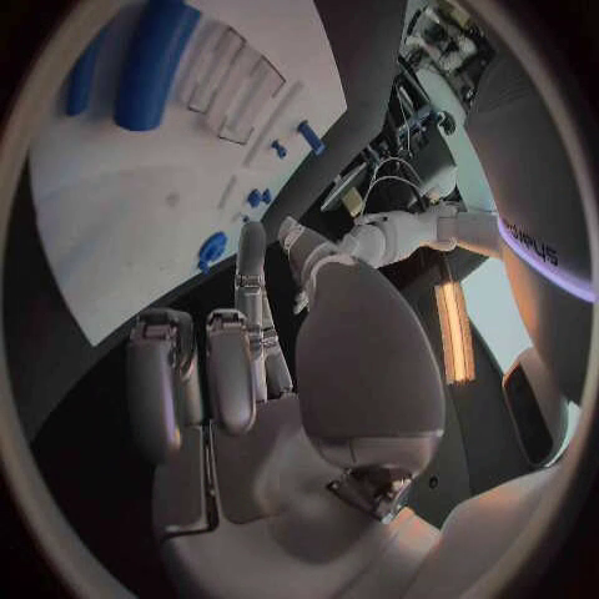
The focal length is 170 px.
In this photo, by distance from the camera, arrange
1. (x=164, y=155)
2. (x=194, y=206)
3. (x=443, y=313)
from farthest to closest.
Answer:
1. (x=443, y=313)
2. (x=194, y=206)
3. (x=164, y=155)

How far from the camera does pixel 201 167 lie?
0.14m

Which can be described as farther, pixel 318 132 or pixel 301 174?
pixel 301 174

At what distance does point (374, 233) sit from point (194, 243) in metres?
0.36

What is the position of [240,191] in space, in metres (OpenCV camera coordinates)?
(-0.084, -0.131, 0.228)

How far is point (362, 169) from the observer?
54.06 inches

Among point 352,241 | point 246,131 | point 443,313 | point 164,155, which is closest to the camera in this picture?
point 164,155

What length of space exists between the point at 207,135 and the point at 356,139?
0.46m

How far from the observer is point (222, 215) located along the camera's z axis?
0.24 meters

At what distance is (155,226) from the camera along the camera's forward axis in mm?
140

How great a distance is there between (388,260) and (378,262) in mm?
37

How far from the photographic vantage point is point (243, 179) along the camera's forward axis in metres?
0.21

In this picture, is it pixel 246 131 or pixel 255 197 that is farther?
pixel 255 197

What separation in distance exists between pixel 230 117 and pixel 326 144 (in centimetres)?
27.8

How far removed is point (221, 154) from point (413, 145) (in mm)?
1626

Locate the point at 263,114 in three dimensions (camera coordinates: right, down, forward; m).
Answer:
(-0.034, -0.160, 0.138)

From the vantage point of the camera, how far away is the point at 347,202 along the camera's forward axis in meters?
1.94

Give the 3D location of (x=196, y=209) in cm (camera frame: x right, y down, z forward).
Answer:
(-12.7, -9.2, 18.2)

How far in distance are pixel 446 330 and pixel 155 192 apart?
3.052ft

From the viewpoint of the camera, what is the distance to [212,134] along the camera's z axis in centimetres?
11.7

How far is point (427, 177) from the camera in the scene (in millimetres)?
995

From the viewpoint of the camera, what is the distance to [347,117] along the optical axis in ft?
0.86

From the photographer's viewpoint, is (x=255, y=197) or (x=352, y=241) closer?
(x=255, y=197)
